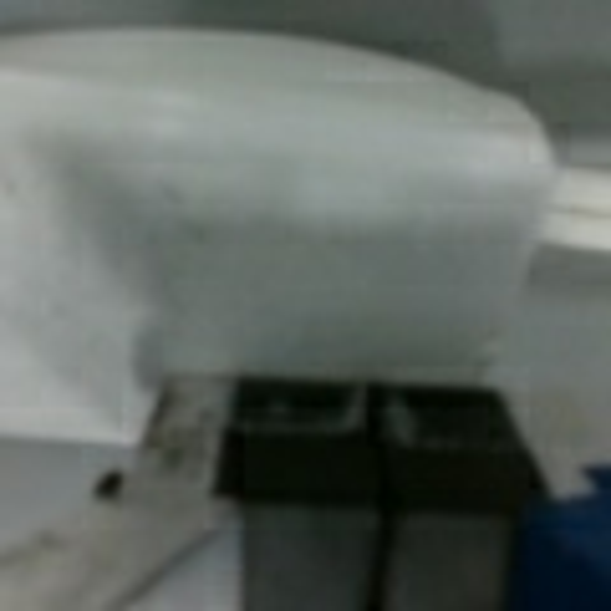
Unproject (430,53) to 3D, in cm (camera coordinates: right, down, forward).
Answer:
(0.9, -2.5, 7.0)

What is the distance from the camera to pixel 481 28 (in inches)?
2.74

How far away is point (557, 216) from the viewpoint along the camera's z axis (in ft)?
0.232

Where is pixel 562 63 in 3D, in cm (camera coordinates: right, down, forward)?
(2.1, -2.5, 7.2)

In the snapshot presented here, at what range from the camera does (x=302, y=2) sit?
6.7 centimetres

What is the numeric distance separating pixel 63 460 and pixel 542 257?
62 mm

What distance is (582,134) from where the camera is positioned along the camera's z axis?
76 millimetres

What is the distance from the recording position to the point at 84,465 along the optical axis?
96 millimetres

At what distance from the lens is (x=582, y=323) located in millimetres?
91

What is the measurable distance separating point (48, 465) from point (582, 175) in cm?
7.0

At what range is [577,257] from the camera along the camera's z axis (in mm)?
87

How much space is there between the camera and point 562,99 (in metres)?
0.074

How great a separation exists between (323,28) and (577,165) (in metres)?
0.029

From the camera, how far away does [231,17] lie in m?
0.067

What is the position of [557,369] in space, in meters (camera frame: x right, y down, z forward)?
(0.027, 0.005, 0.093)
